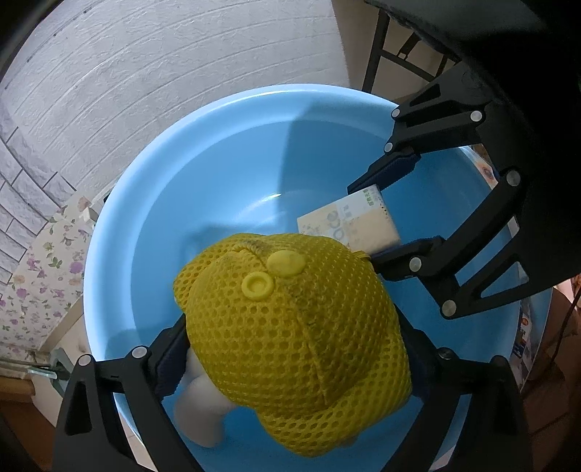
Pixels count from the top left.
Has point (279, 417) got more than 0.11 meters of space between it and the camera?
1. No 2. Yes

1

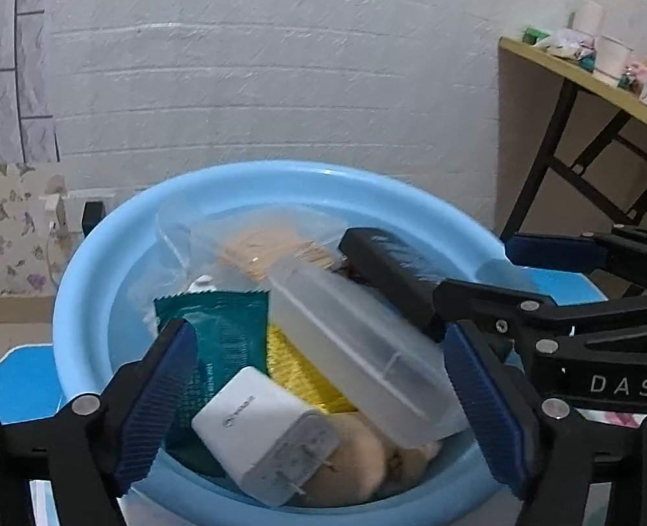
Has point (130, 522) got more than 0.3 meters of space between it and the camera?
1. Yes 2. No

2

